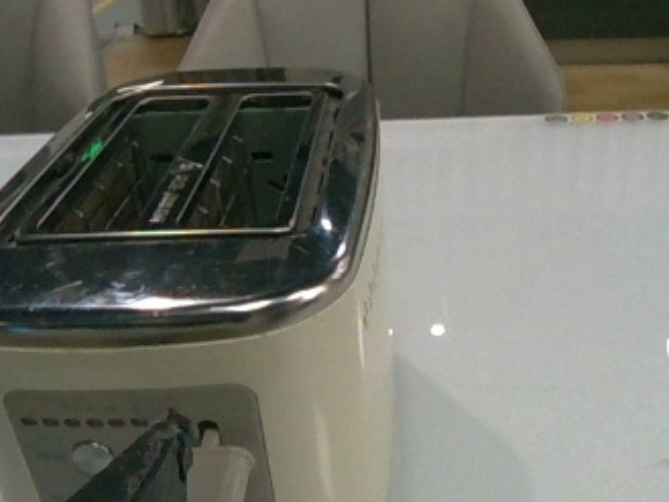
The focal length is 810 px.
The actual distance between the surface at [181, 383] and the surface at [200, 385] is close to 0.6 centimeters.
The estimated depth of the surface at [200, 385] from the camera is 26.7 centimeters.
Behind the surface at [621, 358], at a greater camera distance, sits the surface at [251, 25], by 52.1 centimeters.
